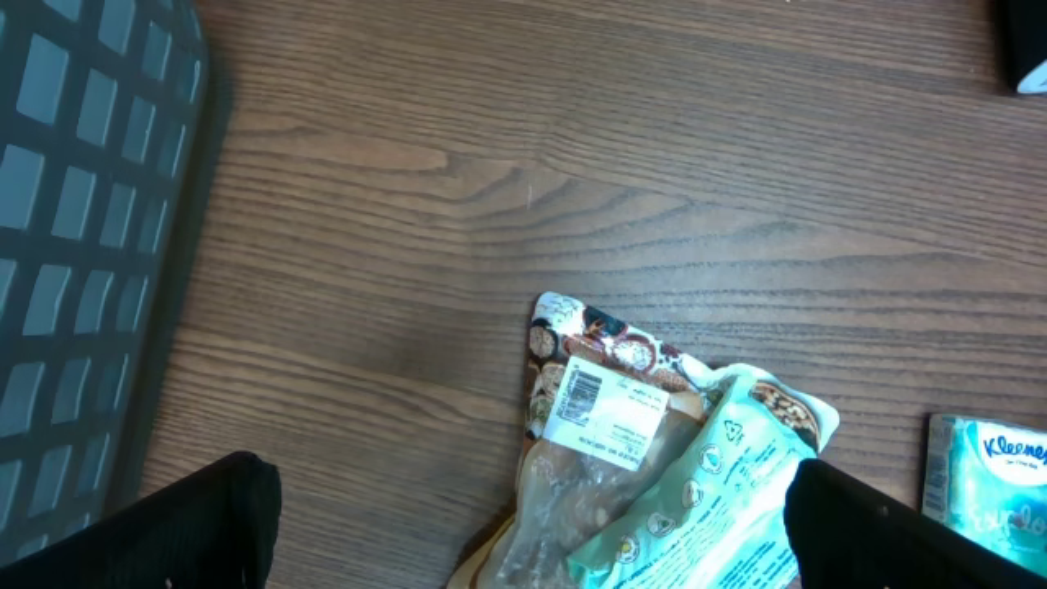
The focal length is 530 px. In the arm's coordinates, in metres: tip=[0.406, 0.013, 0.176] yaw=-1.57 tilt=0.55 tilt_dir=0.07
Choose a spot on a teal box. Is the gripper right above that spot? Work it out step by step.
Teal box: pixel (987, 455)
Going straight down, the gripper lands at: (537, 399)
Gap right in the picture ≈ 0.209 m
Gap up in the picture ≈ -0.023 m
Picture right, in the arm's axes = (cos(yaw), sin(yaw)) = (cos(-1.57), sin(-1.57)) = (0.001, -1.000)
Picture up, in the arm's axes = (-sin(yaw), cos(yaw)) = (1.000, 0.001)
Move = gap right × picture right + gap up × picture up = 0.209 × (0.001, -1.000) + (-0.023) × (1.000, 0.001) = (-0.023, -0.209) m
Target = tip + move = (0.406, 0.013) + (-0.023, -0.209) = (0.383, -0.196) m
Distance to move = √((-0.023)² + (-0.209)²) = 0.210 m
Lined up (within 0.02 m)? 0.210 ≥ 0.02, so no
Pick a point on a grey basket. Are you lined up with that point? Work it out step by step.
Grey basket: pixel (103, 58)
Going straight down, the gripper lands at: (537, 399)
Gap right in the picture ≈ -0.156 m
Gap up in the picture ≈ 0.126 m
Picture right, in the arm's axes = (cos(yaw), sin(yaw)) = (cos(-1.57), sin(-1.57)) = (0.001, -1.000)
Picture up, in the arm's axes = (-sin(yaw), cos(yaw)) = (1.000, 0.001)
Move = gap right × picture right + gap up × picture up = -0.156 × (0.001, -1.000) + 0.126 × (1.000, 0.001) = (0.126, 0.156) m
Target = tip + move = (0.406, 0.013) + (0.126, 0.156) = (0.532, 0.169) m
Distance to move = √(0.126² + 0.156²) = 0.201 m
Lined up (within 0.02 m)? 0.201 ≥ 0.02, so no
